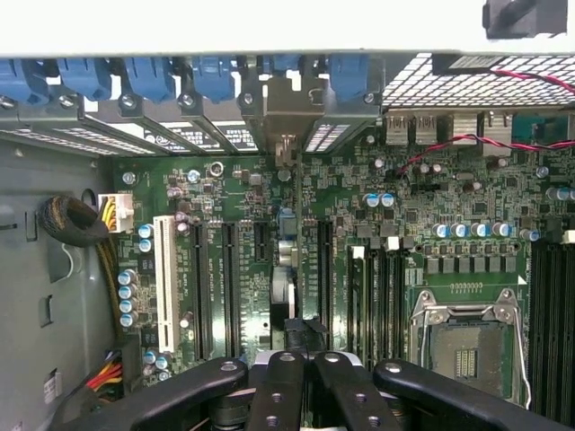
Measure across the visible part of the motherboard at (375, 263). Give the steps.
Real size ≈ 27.3 cm
Edge pixels: (118, 250), (530, 271)
Size in pixels = sqrt((530 - 118)^2 + (271 - 250)^2) = 413 px
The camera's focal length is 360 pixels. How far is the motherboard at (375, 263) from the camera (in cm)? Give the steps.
Depth = focal length * real size / size in pixels = 360 * 27.3 / 413 = 23.8 cm
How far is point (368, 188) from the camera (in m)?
0.230
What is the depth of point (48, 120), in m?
0.120
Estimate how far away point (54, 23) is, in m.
0.076
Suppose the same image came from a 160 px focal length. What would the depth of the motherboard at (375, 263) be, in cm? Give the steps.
Depth = focal length * real size / size in pixels = 160 * 27.3 / 413 = 10.6 cm
